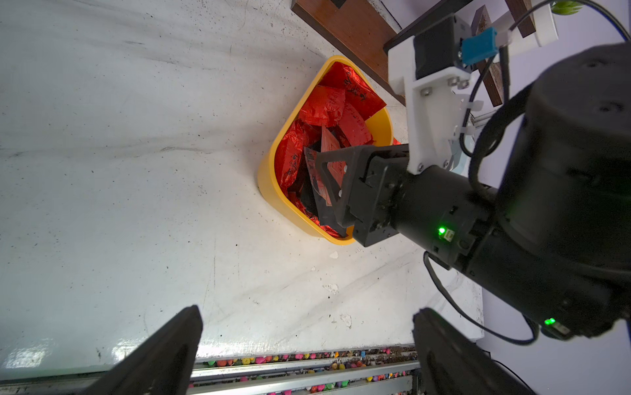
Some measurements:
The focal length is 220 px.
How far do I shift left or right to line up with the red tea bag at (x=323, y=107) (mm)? I'd say 18 millimetres to the right.
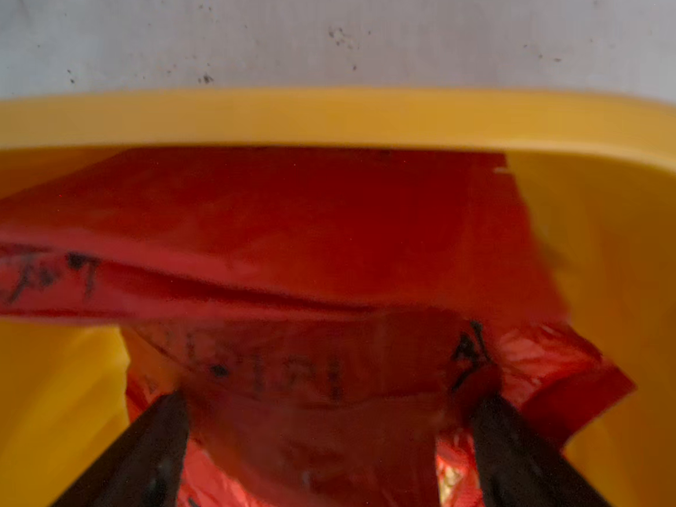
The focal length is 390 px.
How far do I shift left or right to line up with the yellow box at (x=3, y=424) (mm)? I'd say 79 millimetres to the left.
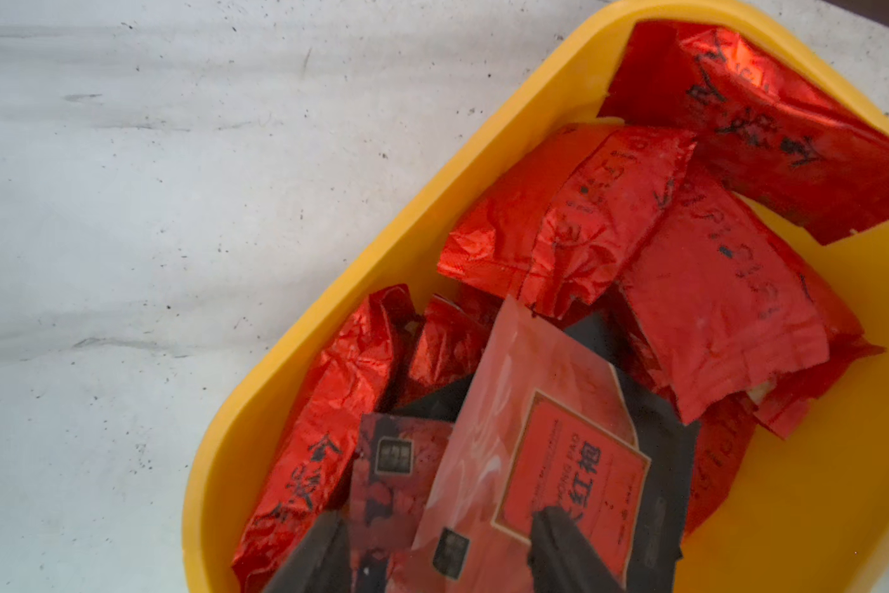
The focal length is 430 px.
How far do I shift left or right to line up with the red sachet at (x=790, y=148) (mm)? I'd say 119 millimetres to the right.
